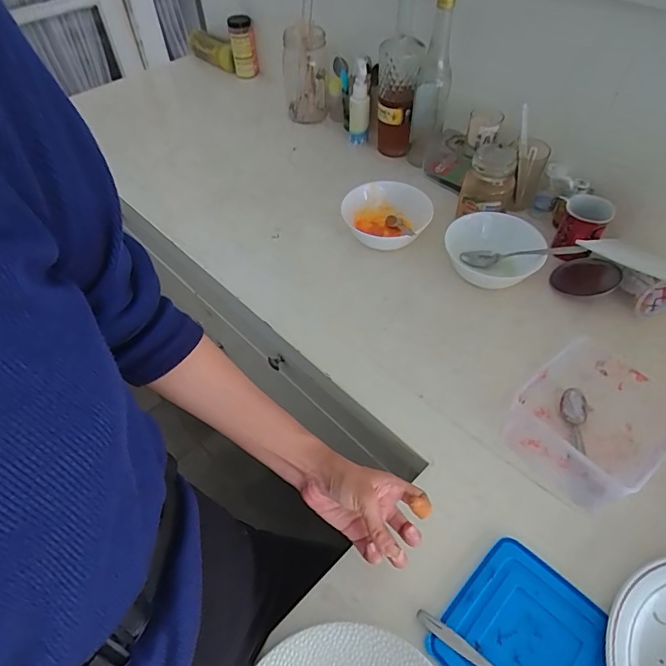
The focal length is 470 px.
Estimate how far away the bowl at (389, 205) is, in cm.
75.3
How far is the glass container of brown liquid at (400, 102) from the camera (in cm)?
81.8
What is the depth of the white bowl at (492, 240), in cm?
69.7
